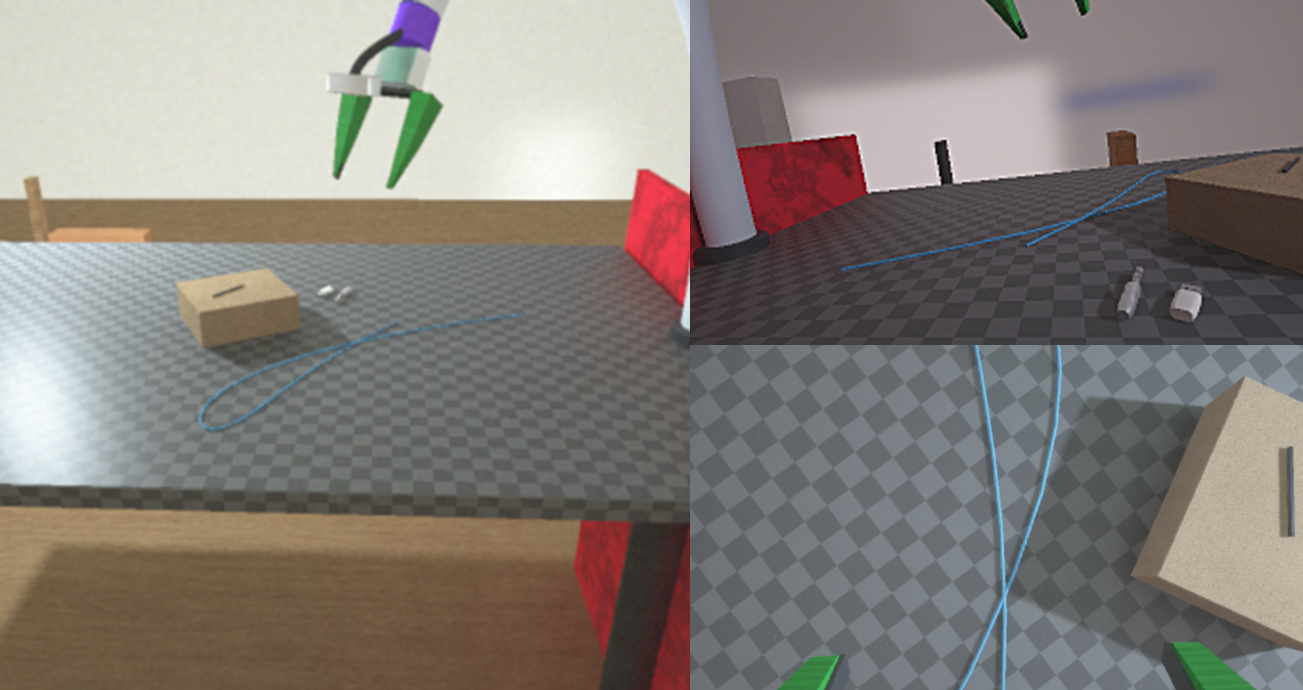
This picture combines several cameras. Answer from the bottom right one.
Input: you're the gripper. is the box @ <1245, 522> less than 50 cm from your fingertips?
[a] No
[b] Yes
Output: b
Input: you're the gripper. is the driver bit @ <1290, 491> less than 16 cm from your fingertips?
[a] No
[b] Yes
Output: a
